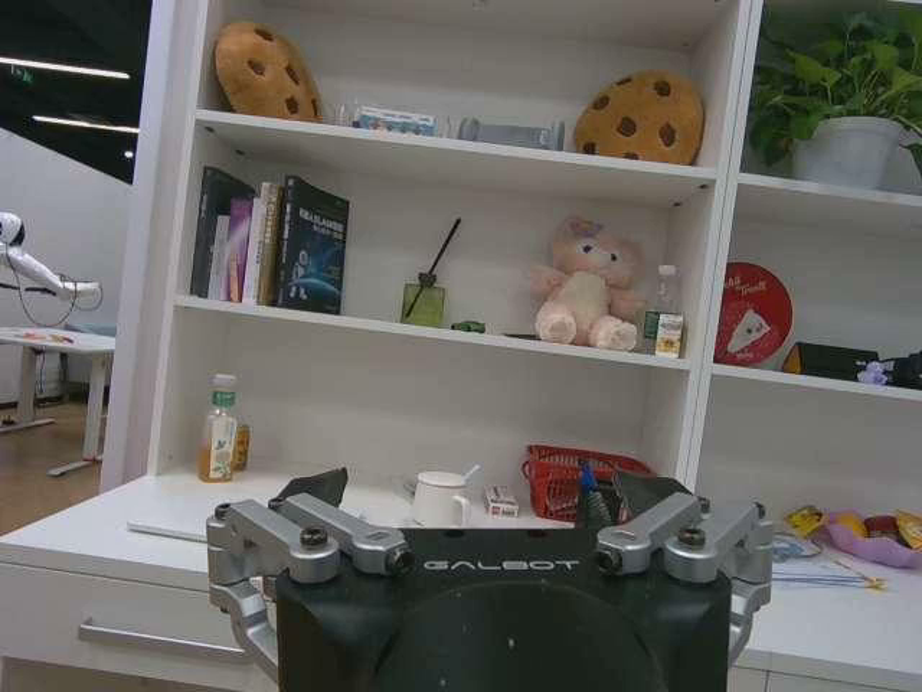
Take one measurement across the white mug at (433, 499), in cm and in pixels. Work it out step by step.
Actual span ~ 9.0 cm
Edges: (414, 499), (467, 499)
Span in the image = 467 - 414 = 53 px
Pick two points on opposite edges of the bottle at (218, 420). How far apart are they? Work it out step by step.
Actual span ~ 20.4 cm
Edges: (213, 482), (223, 375)
Span in the image = sqrt((223 - 213)**2 + (482 - 375)**2) = 107 px
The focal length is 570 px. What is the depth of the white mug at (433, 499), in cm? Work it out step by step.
Distance = focal length * actual span / span in the image = 570 * 9.0 / 53 = 96.8 cm
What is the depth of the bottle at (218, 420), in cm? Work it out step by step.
Distance = focal length * actual span / span in the image = 570 * 20.4 / 107 = 108.7 cm
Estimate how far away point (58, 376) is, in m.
5.157
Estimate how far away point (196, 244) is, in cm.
108.5
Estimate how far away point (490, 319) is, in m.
1.250
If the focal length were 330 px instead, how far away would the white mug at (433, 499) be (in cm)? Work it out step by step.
Distance = focal length * actual span / span in the image = 330 * 9.0 / 53 = 56.0 cm
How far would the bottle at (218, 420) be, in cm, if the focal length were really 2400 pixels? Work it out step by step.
Distance = focal length * actual span / span in the image = 2400 * 20.4 / 107 = 457.6 cm
